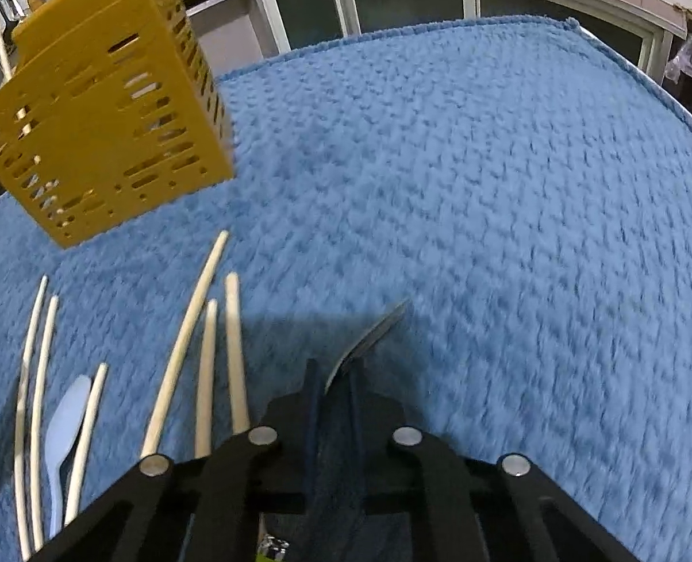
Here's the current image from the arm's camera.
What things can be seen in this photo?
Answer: A yellow holder with slots, several wooden sticks, a pale blue spoon, a thin metal utensil and a dark gripper are in view on or above a blue textured cloth.
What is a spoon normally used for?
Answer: A spoon is normally used for scooping, stirring or eating food.
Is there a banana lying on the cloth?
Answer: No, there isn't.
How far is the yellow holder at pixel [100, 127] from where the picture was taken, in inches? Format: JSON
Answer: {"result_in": 5.8}
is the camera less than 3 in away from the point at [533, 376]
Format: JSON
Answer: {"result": false}
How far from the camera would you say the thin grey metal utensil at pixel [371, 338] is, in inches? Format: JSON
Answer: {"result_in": 5.2}
